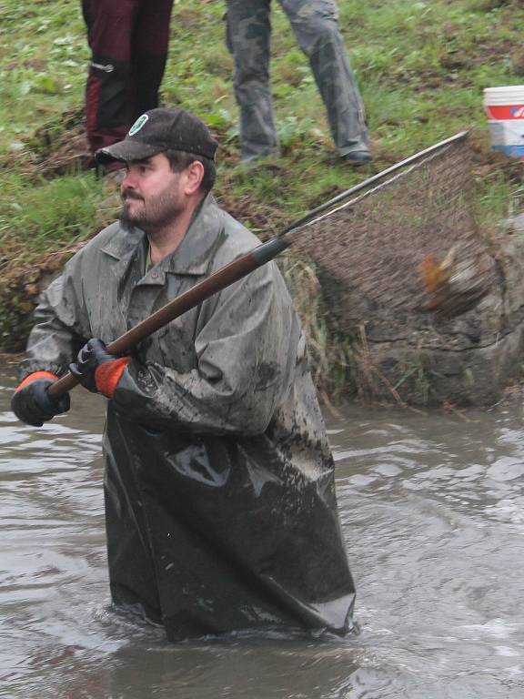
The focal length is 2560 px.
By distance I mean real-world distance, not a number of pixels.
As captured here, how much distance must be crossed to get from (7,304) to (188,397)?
285 inches

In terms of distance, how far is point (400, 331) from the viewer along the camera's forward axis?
44.4 ft

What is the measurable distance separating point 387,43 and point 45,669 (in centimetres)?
1202

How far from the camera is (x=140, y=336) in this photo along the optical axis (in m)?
7.52

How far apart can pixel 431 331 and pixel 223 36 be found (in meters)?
7.96

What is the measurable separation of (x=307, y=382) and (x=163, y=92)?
1020 centimetres

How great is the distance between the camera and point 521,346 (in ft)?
46.9

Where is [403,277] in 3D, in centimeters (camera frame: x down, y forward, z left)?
(-37, 1312, -72)

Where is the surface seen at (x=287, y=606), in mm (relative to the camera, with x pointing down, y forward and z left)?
(828, 8250, -81)

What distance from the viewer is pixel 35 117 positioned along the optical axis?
18.1 meters

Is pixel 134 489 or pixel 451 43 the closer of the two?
pixel 134 489

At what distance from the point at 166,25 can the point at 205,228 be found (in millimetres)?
7758

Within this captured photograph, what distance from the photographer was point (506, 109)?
15.5m

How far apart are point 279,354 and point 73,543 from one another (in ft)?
11.2

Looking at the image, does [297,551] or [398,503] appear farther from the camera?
[398,503]

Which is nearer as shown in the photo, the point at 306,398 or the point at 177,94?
the point at 306,398

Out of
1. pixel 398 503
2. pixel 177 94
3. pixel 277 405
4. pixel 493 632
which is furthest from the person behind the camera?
pixel 177 94

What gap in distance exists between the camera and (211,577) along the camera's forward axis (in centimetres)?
809

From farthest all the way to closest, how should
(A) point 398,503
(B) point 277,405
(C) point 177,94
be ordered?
(C) point 177,94
(A) point 398,503
(B) point 277,405

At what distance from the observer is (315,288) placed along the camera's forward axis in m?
13.3

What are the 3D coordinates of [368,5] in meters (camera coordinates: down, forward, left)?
(-2.88, 21.52, -0.90)

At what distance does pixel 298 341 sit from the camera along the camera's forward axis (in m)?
8.07

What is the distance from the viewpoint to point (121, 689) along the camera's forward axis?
812 centimetres
